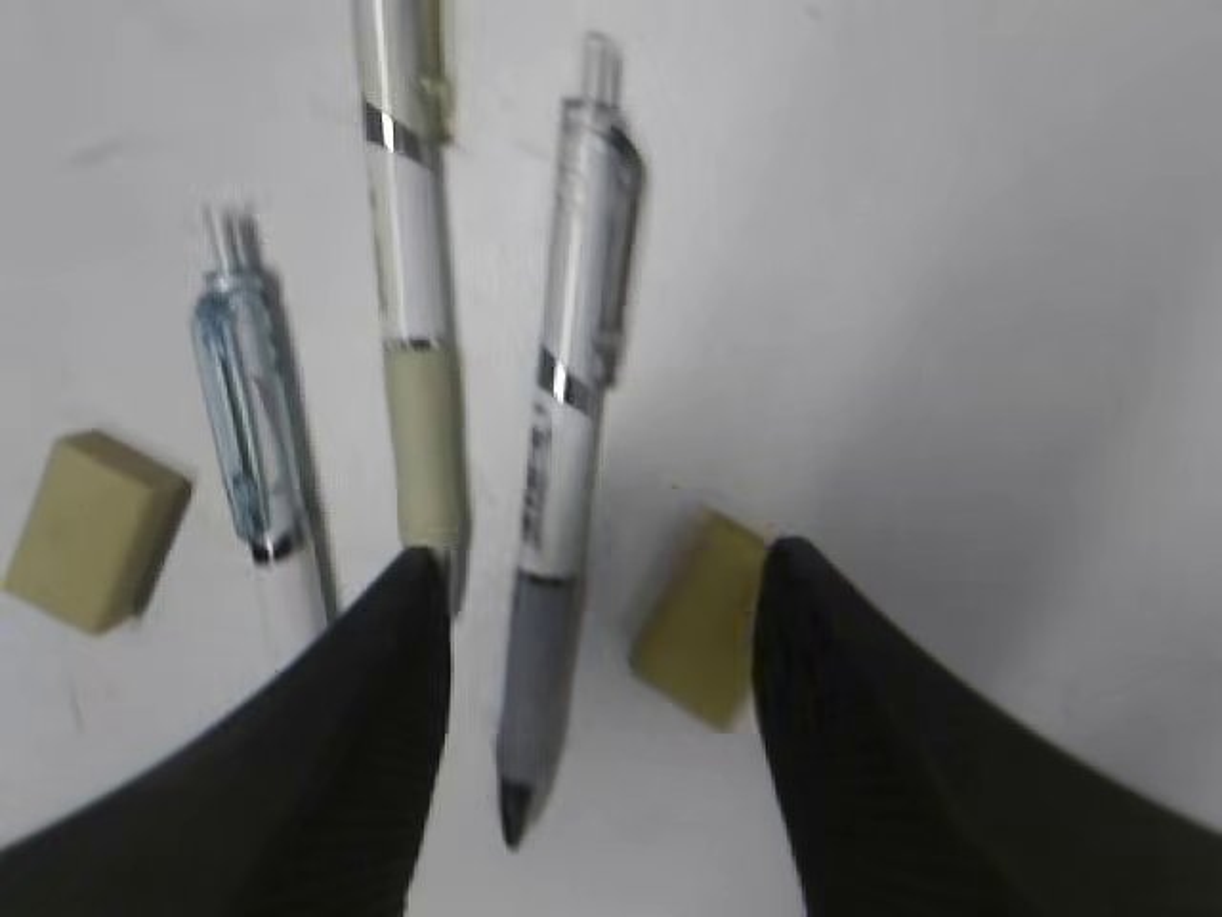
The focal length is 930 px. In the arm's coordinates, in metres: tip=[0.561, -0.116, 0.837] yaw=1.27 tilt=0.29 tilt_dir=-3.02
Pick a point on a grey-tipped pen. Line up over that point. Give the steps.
Grey-tipped pen: pixel (562, 438)
Where the gripper would land: (632, 521)
Offset right in the picture ≈ -0.013 m
Offset up in the picture ≈ 0.015 m
Picture right, in the arm's axes = (cos(yaw), sin(yaw)) = (cos(1.27), sin(1.27)) = (0.296, 0.955)
Picture up, in the arm's axes = (-sin(yaw), cos(yaw)) = (-0.955, 0.296)
Move = offset right × picture right + offset up × picture up = -0.013 × (0.296, 0.955) + 0.015 × (-0.955, 0.296) = (-0.018, -0.008) m
New position = tip + move = (0.561, -0.116) + (-0.018, -0.008) = (0.543, -0.124) m
Length of the move = √((-0.018)² + (-0.008)²) = 0.01970 m
Lined up to begin with (within 0.02 m)? 0.01970 < 0.02, so yes
